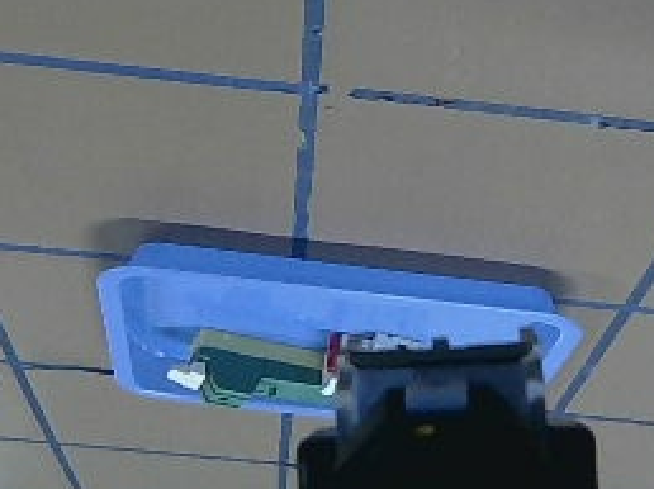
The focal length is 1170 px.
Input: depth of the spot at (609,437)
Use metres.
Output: around 1.112 metres
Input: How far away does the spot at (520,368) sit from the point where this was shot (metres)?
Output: around 0.183 metres
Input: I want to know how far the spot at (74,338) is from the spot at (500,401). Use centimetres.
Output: around 84.5 centimetres
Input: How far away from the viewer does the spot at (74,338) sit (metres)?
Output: around 0.987 metres
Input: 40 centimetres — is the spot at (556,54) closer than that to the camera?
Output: no
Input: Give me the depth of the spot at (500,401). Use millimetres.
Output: around 176 millimetres
